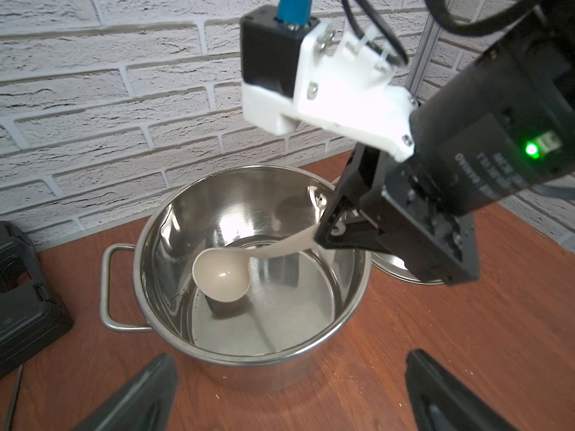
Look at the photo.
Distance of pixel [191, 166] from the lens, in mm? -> Roughly 542mm from the viewpoint.
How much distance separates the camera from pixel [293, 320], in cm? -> Depth: 37.3cm.
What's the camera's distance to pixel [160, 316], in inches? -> Roughly 9.3in from the viewpoint.
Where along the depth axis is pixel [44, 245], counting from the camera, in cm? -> About 48.8cm from the camera.
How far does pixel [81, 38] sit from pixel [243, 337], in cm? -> About 46.3cm apart.
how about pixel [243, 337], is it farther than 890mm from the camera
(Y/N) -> N.
